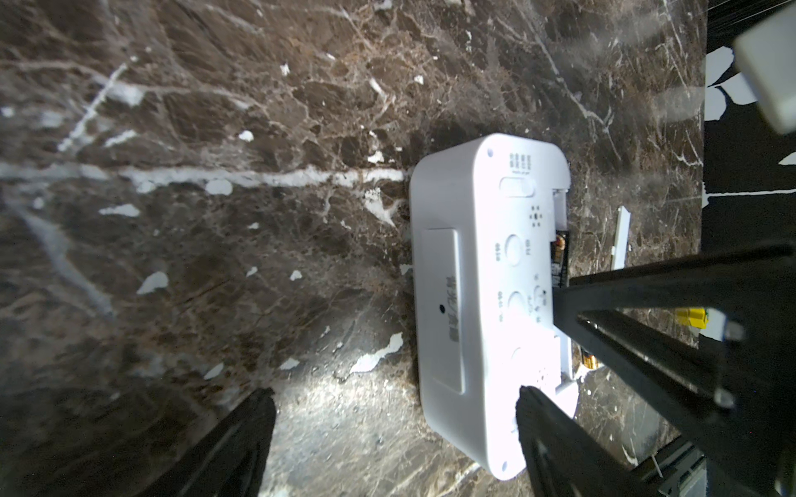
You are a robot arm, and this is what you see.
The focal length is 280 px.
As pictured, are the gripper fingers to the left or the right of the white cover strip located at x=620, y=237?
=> left
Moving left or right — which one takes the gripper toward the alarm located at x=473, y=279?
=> right
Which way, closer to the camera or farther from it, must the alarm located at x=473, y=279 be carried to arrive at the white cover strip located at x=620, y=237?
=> farther
